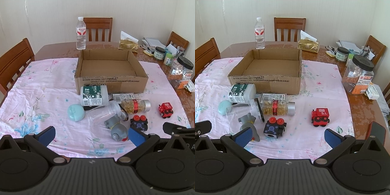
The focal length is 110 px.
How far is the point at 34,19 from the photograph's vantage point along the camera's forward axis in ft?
3.437

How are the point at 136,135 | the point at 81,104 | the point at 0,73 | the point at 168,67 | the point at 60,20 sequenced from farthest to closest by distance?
the point at 60,20
the point at 168,67
the point at 0,73
the point at 81,104
the point at 136,135

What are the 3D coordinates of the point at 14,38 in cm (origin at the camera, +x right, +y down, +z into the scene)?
(-124.7, -92.4, 117.7)

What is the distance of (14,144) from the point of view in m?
0.062

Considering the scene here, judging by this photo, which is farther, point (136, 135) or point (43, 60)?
point (43, 60)

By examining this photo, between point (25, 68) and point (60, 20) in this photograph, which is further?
point (60, 20)

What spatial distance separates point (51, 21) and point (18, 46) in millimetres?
890

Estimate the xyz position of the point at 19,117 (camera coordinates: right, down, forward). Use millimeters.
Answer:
(-272, 68, 317)

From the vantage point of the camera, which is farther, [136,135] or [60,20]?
[60,20]

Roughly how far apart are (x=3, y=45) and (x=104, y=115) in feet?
6.680

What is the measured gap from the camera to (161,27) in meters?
1.183

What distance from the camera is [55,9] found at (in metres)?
1.000

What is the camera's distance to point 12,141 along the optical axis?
6.6 centimetres

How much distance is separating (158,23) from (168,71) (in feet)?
3.818

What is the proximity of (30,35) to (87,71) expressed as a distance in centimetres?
141.3

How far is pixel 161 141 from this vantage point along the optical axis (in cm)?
8.2

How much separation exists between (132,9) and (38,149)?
1603 mm

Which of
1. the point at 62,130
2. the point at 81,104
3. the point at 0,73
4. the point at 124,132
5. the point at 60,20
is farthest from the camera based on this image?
the point at 60,20

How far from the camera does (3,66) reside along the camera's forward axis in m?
0.436

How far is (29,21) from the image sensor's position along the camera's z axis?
104.6 centimetres

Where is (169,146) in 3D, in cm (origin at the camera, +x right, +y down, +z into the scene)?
(5.6, 3.7, 6.7)

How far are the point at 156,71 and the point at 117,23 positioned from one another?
3.484 ft

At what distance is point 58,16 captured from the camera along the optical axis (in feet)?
3.551
